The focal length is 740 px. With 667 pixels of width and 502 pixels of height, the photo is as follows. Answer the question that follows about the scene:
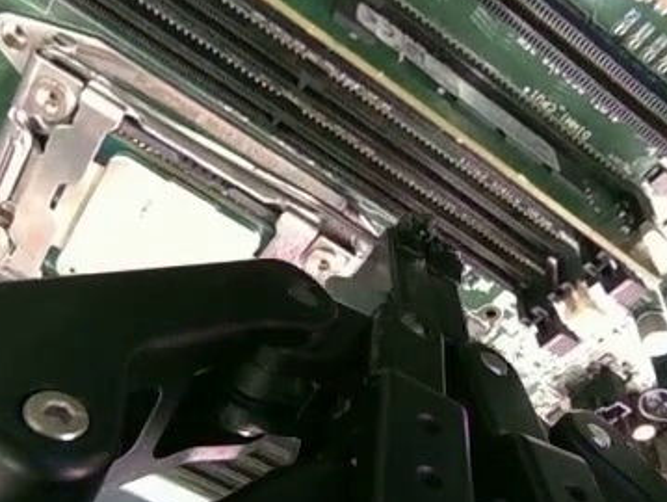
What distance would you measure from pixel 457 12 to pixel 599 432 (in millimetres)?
83

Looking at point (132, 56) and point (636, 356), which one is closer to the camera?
point (132, 56)

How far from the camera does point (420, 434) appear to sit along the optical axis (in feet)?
0.29

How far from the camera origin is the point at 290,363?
106 mm

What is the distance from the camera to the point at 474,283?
18.2 centimetres

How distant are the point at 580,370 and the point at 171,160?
119 millimetres

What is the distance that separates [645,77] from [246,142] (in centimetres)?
8.3

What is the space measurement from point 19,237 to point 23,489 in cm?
12.7

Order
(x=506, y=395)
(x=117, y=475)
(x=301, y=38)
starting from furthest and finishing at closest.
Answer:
(x=301, y=38) > (x=506, y=395) > (x=117, y=475)

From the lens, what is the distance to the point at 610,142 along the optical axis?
157 mm

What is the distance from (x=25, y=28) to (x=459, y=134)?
3.70 inches

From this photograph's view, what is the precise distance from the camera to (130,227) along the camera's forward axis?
174 mm

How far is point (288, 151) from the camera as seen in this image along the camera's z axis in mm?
167

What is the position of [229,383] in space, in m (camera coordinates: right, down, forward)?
(-0.015, 0.019, 0.105)

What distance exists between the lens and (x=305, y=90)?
0.15 m

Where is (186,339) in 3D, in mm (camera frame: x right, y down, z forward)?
(-18, 11, 92)

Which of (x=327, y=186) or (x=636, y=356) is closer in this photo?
(x=327, y=186)

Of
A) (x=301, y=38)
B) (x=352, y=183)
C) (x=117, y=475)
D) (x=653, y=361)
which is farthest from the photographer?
(x=653, y=361)

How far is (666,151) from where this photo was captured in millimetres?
147

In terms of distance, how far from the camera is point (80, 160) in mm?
166

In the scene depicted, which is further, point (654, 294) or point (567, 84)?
point (654, 294)

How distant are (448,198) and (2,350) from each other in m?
0.11

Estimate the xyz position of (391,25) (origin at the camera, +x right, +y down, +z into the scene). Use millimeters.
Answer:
(11, -41, 137)
